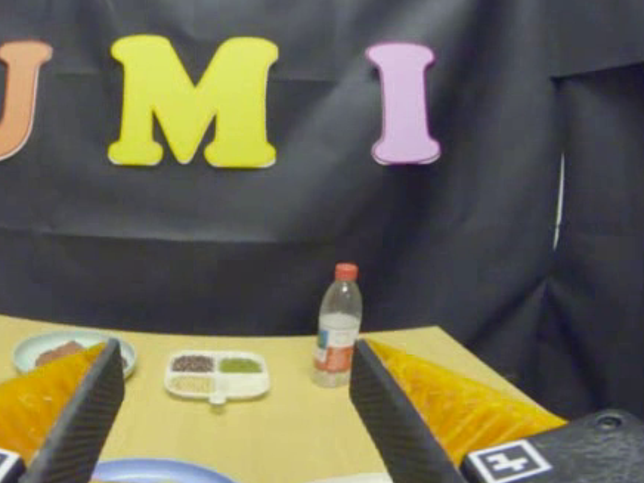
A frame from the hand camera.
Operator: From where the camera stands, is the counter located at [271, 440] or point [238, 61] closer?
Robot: Closer: the counter located at [271, 440]
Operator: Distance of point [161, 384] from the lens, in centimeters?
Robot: Maybe 68.3 cm.
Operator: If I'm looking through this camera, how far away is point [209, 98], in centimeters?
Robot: Roughly 92.6 cm from the viewpoint.
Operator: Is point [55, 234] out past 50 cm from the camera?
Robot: yes
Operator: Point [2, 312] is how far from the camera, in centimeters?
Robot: 88.9 cm or so.
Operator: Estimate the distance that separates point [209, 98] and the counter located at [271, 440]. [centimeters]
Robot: approx 75.6 cm
